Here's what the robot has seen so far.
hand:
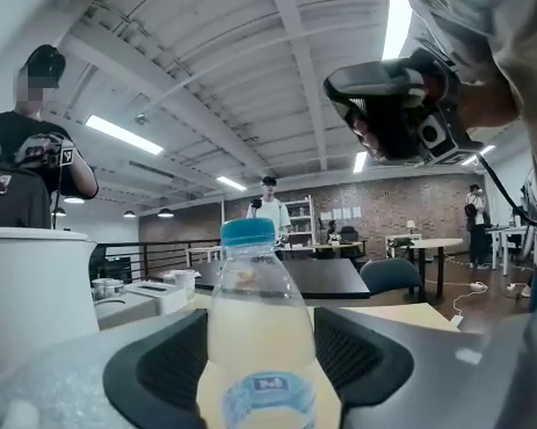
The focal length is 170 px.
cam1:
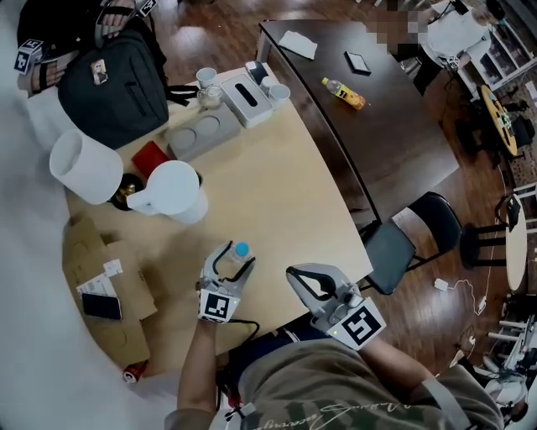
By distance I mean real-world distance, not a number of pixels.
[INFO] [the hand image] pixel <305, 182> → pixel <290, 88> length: 3.2 metres
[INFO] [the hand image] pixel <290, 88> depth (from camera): 2.2 metres
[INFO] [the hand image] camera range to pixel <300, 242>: 4.8 metres
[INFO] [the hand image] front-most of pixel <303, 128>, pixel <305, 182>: pixel <303, 128>
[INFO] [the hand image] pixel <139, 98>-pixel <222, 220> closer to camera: pixel <139, 98>
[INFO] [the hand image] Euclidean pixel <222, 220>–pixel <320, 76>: 4.4 metres
